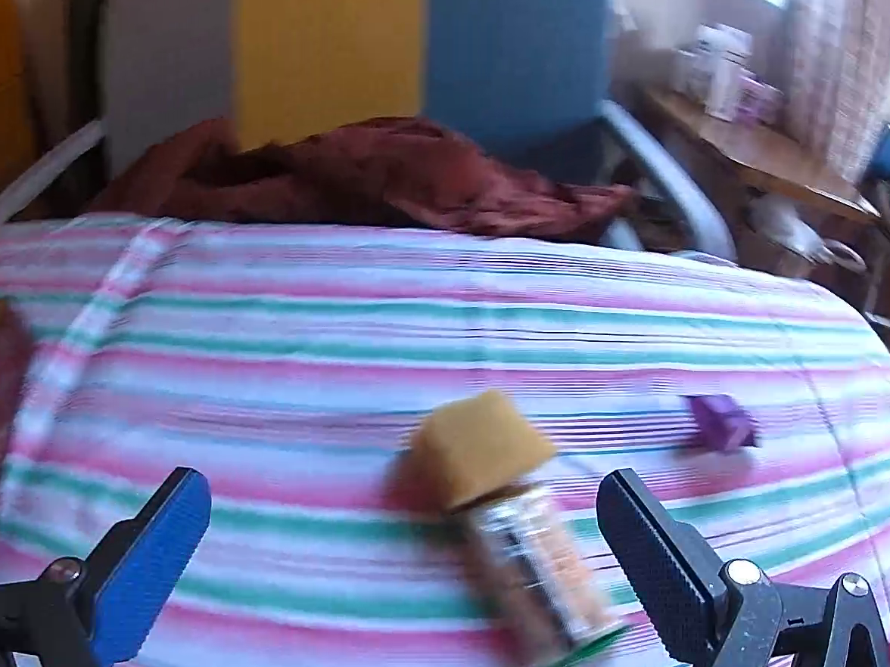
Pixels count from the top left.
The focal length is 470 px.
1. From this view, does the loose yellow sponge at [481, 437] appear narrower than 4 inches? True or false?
true
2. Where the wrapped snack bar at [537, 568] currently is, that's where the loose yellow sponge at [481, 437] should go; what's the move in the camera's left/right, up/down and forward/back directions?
right: 1.0 inches, then down: 2.4 inches, then back: 1.7 inches
